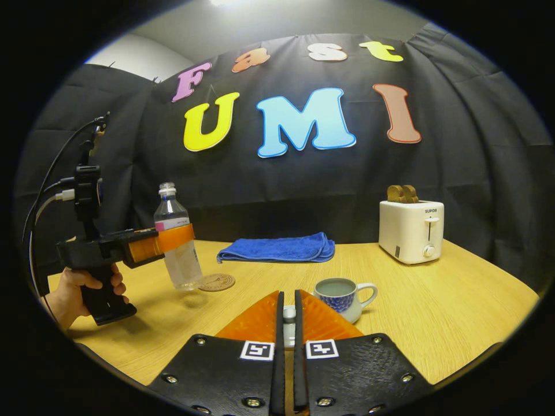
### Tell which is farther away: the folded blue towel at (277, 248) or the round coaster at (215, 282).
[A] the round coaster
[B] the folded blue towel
[B]

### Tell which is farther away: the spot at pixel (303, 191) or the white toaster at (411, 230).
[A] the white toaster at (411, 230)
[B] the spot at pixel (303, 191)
[B]

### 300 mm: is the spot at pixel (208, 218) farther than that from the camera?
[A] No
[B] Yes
[B]

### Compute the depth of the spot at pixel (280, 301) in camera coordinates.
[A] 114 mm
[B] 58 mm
[A]

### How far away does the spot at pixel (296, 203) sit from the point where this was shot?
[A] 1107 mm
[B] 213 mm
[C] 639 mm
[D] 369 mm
[C]

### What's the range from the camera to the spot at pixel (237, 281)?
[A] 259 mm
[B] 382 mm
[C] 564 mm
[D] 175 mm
[B]

